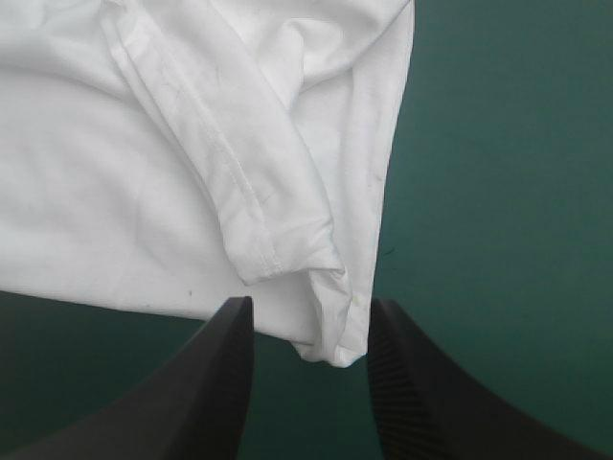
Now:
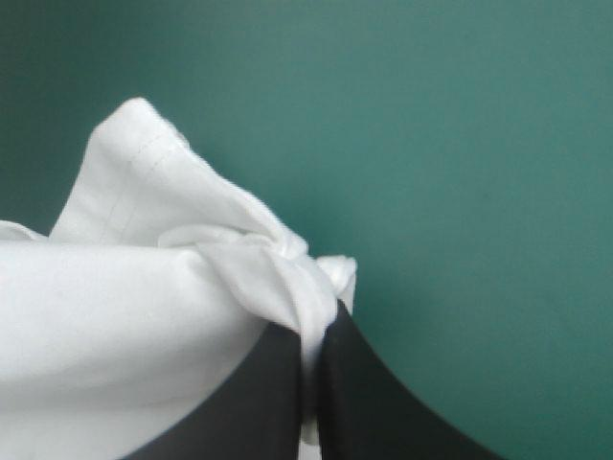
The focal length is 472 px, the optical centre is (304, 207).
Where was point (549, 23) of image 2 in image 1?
out of view
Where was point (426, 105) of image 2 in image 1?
out of view
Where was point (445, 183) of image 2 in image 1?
out of view
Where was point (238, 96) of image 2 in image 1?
out of view
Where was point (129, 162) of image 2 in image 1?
out of view
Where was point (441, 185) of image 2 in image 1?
out of view
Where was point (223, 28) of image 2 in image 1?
out of view
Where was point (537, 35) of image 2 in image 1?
out of view
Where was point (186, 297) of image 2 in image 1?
out of view
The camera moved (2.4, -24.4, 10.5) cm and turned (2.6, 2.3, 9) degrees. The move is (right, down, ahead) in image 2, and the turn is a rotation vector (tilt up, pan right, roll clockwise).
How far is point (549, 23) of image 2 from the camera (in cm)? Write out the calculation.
In image 1: out of view, so can't triangulate
Depth ≈ 18.4 cm
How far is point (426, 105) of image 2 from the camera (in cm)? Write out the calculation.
In image 1: out of view, so can't triangulate
Depth ≈ 18.3 cm
